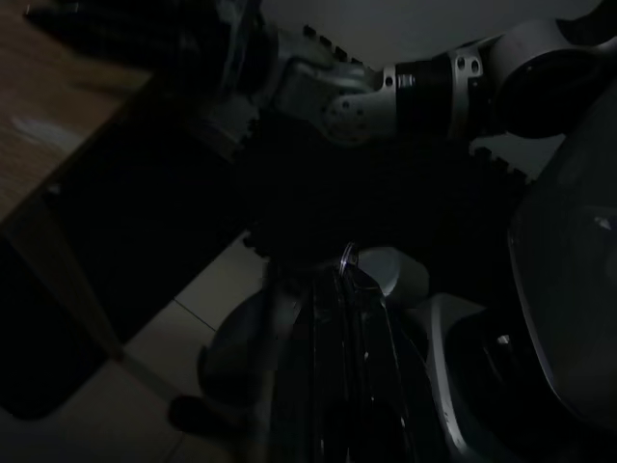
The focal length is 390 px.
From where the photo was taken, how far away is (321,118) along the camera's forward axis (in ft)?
1.129

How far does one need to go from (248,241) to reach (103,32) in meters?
0.945

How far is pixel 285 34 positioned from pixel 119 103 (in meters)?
0.145

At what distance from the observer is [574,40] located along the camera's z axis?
0.920 feet

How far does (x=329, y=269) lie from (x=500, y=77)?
270 millimetres

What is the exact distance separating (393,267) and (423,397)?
0.330 meters

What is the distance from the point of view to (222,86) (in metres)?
0.300

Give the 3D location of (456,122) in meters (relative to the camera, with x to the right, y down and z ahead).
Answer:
(0.127, -0.096, 0.326)

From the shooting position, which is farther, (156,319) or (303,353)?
(156,319)

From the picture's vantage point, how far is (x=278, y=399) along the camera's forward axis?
0.222 ft

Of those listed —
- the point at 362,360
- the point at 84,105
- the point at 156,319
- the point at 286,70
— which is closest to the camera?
the point at 362,360

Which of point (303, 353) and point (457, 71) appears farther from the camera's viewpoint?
point (457, 71)

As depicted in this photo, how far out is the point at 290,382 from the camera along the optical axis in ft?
0.229

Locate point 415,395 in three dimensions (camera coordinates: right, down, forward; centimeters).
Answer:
(1.9, 2.9, 6.7)

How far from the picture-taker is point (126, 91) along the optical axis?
0.863 ft

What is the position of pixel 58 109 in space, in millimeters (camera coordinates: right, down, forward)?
(-161, -80, 244)

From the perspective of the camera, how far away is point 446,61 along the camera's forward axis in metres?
0.315

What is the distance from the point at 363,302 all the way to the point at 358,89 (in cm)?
27.9

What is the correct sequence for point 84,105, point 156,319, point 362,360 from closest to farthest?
point 362,360 < point 84,105 < point 156,319

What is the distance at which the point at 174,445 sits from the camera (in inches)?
31.20

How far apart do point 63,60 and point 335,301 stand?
276 millimetres

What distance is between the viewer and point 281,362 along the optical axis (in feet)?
0.244

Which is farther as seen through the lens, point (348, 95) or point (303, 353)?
point (348, 95)
